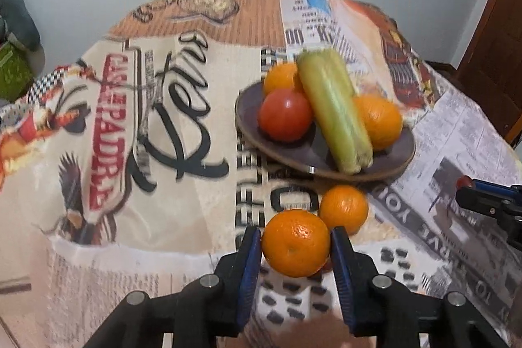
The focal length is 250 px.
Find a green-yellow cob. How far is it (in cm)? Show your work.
Position in the image: (322, 70)
Edge pixels: (315, 118), (354, 103)
Size in pixels = √((354 - 315)² + (118 - 103)²) = 42 px
Real size ≈ 3.4 cm
Depth = focal length × real size / size in pixels = 250 × 3.4 / 42 = 20.2 cm
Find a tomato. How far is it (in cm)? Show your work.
Position in the image: (286, 113)
Edge pixels: (261, 103), (308, 127)
Size in pixels = √((308 - 261)² + (127 - 103)²) = 53 px
Real size ≈ 4.5 cm
Depth = focal length × real size / size in pixels = 250 × 4.5 / 53 = 21.2 cm
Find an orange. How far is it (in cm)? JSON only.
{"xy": [295, 237], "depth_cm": 11.0}
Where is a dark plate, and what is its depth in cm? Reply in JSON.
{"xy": [309, 155], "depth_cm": 22.1}
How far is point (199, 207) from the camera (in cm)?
18.6
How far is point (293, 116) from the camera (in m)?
0.203
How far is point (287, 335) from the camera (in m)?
0.134
